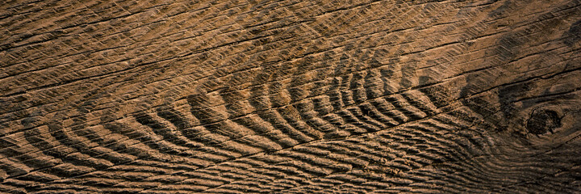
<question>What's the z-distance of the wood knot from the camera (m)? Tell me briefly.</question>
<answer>Roughly 0.274 meters.</answer>
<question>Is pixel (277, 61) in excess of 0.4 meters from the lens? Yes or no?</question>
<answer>no</answer>
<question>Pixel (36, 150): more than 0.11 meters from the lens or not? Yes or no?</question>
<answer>yes</answer>
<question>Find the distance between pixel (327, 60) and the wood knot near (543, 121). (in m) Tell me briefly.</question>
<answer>Straight line: 0.125 meters.</answer>
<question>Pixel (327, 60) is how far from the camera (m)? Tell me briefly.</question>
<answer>I'd say 0.258 meters.</answer>
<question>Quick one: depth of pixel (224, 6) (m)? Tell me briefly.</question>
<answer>Depth: 0.251 meters.</answer>
